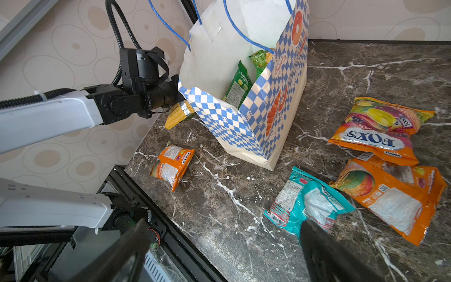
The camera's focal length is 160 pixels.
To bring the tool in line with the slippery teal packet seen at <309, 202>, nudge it right.
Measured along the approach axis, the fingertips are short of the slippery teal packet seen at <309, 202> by 18.1 centimetres.
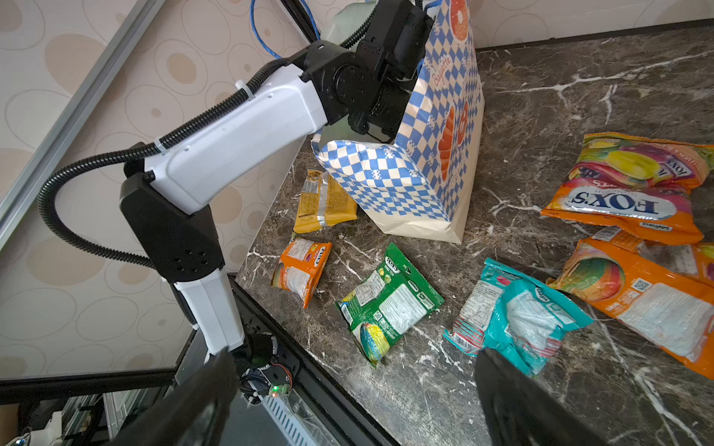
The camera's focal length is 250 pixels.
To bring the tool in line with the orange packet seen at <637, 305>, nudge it right.
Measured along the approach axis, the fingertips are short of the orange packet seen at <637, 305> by 14.4 centimetres.
